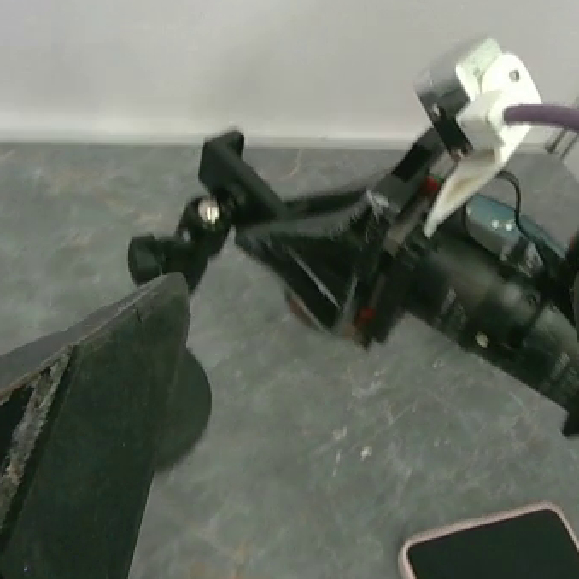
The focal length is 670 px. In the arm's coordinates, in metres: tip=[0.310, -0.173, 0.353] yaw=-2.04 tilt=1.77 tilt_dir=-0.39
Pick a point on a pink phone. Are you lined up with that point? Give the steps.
Pink phone: pixel (518, 561)
Where the gripper would land if lowered vertically: below the image
Gap right in the image ≈ 0.244 m
Gap up in the image ≈ 0.114 m
Image right, in the arm's axes = (cos(yaw), sin(yaw)) = (cos(-2.04), sin(-2.04)) = (-0.452, -0.892)
Image up, in the arm's axes = (-sin(yaw), cos(yaw)) = (0.892, -0.452)
Move = gap right × image right + gap up × image up = 0.244 × (-0.452, -0.892) + 0.114 × (0.892, -0.452) = (-0.009, -0.269) m
New position = tip + move = (0.310, -0.173) + (-0.009, -0.269) = (0.301, -0.442) m
Distance to move = √((-0.009)² + (-0.269)²) = 0.269 m
Lined up (within 0.02 m)? 0.269 ≥ 0.02, so no
